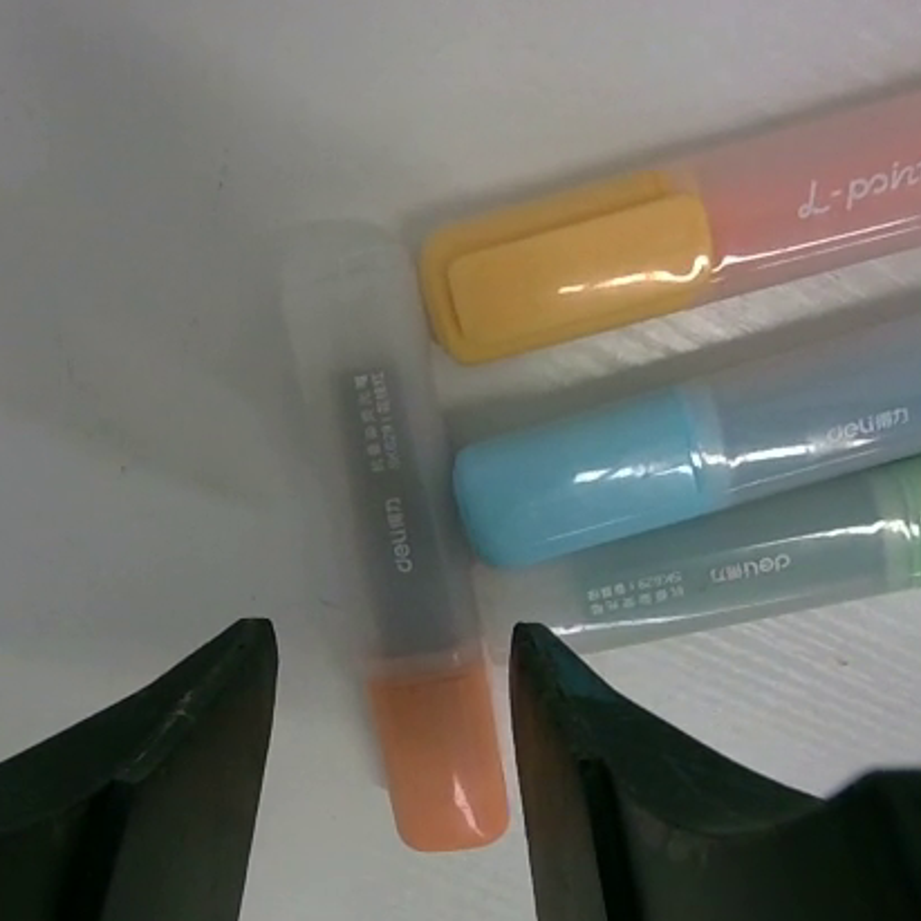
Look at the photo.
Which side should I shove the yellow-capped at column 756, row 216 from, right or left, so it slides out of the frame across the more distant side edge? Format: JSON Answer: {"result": "right"}
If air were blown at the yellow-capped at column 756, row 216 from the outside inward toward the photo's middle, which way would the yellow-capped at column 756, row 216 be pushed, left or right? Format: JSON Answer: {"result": "left"}
